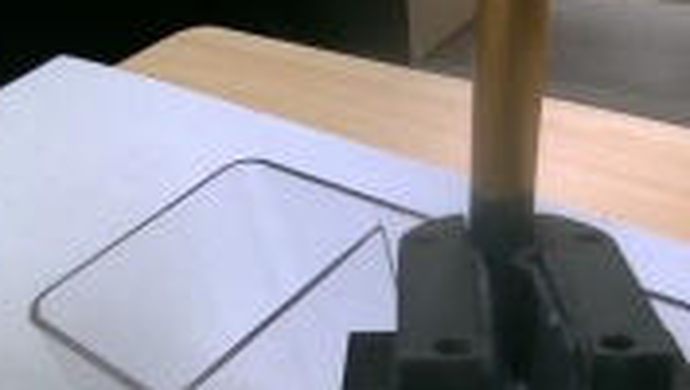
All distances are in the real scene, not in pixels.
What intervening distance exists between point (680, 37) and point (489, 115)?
193.7cm

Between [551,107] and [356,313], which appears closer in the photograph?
[356,313]

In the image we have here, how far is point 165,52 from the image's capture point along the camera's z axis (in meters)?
0.603

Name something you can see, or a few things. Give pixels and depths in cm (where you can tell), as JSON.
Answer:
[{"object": "dark-handled brush", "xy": [508, 44], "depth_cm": 8.8}, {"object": "clear plastic organizer", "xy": [165, 356]}]

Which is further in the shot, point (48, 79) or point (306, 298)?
point (48, 79)

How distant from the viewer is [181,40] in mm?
615

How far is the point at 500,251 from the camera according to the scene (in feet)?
0.278

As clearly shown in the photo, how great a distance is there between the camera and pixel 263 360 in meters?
0.158

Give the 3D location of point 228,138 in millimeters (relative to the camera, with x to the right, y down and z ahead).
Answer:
(-57, -28, 428)

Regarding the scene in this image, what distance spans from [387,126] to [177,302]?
270mm

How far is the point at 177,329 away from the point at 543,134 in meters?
0.263

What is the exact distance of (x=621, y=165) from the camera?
37.7cm

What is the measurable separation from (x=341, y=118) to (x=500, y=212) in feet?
1.268

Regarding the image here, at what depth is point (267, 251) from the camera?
0.683ft

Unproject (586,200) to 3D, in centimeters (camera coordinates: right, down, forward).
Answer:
(10.6, 0.2, 36.3)

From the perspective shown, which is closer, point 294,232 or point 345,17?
point 294,232

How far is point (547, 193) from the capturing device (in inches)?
14.73

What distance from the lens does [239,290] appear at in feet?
0.681
